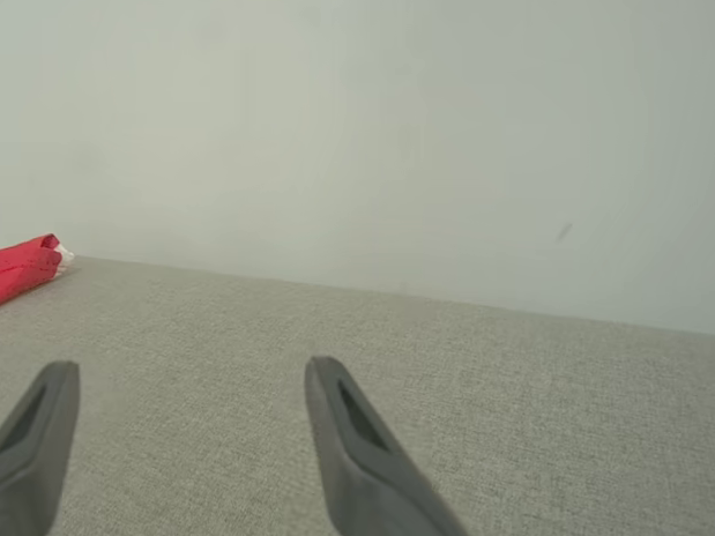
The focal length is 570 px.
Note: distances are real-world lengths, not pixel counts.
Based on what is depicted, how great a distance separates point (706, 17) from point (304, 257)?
34.0cm

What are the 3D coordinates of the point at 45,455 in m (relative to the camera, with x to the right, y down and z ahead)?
(-0.046, 0.028, 0.075)

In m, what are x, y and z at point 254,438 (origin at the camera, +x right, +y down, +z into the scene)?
(-0.044, 0.075, 0.243)

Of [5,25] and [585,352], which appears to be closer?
[585,352]

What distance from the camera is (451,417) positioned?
0.868 ft

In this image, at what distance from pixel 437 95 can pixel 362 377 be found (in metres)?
0.280

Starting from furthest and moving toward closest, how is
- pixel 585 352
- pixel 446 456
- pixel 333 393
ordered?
pixel 585 352
pixel 446 456
pixel 333 393

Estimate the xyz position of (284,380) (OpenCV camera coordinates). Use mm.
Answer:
(-36, 57, 286)

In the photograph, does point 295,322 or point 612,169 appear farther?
point 612,169

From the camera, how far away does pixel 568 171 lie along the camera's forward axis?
486mm

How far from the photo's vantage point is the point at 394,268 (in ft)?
1.821

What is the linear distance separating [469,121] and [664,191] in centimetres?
14.4

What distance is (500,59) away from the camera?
1.537 feet

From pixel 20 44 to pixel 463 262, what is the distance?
1.729 ft

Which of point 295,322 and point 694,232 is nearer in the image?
point 295,322

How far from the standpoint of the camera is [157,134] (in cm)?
57.5

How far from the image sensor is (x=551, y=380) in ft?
0.984

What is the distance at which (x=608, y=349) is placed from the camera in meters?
0.339

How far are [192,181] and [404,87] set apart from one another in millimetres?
232

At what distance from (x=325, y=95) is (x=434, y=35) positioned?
9.7cm

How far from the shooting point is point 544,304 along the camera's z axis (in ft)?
1.734

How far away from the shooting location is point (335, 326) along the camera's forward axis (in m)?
0.347

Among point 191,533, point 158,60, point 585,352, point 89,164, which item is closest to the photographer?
point 191,533
